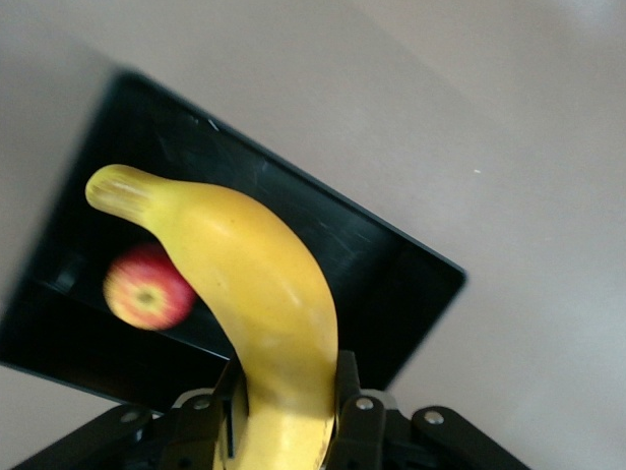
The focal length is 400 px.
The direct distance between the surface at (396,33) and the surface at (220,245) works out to 13 inches.
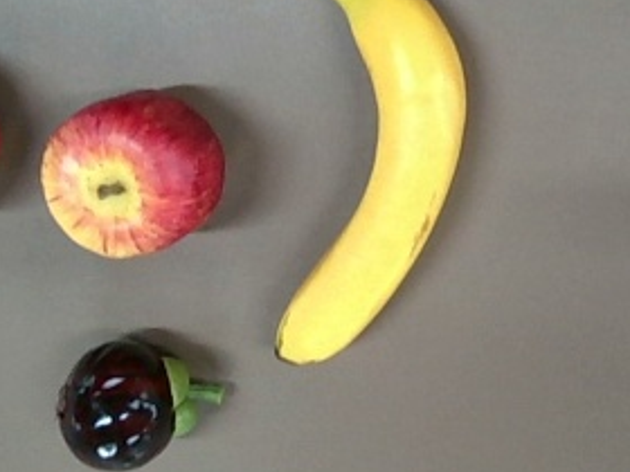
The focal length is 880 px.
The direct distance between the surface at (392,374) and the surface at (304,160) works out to 5 inches.
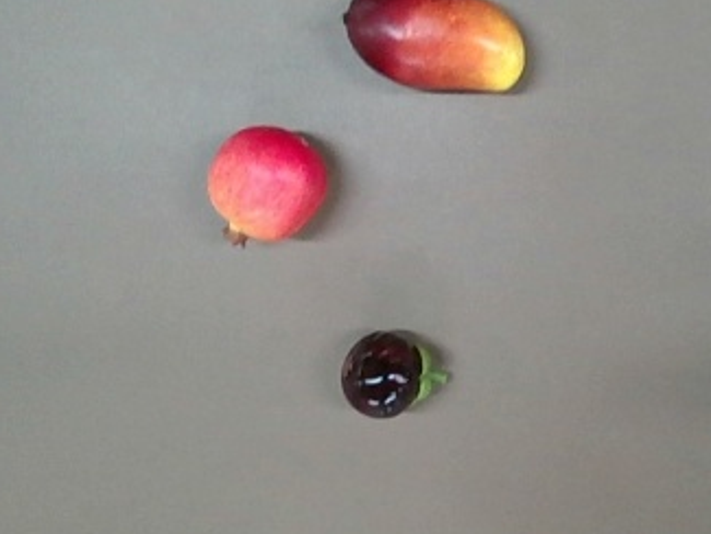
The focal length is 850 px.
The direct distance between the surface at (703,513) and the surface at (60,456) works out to 20 inches.
